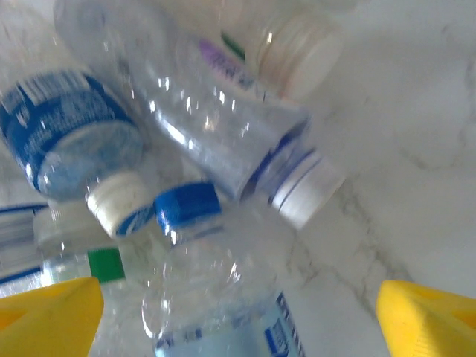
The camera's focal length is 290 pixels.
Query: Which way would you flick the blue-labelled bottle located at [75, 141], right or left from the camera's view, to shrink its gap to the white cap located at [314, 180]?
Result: Right
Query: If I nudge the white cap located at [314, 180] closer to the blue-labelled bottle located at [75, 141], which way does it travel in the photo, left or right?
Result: Left
